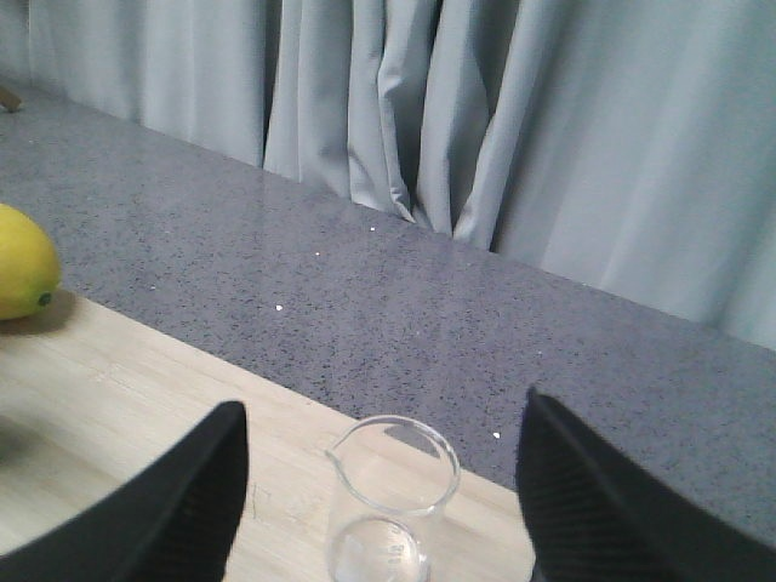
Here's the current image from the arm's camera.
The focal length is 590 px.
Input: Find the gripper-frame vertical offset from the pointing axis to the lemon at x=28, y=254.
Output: The gripper should go 3.4 centimetres down.
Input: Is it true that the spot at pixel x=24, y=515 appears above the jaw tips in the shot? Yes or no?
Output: No.
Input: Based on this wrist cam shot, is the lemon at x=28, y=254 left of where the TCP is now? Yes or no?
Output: Yes
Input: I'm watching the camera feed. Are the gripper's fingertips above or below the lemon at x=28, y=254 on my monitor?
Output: In the picture, the gripper's fingertips are below the lemon at x=28, y=254.
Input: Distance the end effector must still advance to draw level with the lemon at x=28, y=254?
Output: About 22.2 centimetres, forward only.
